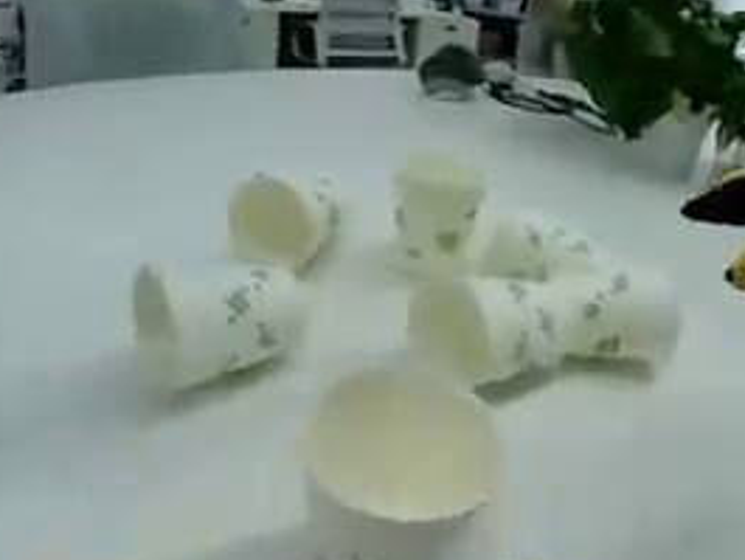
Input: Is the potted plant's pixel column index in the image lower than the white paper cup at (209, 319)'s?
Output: No.
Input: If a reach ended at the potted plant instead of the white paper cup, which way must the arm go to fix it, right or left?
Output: Left.
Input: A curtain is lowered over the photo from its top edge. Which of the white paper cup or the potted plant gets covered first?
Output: The potted plant.
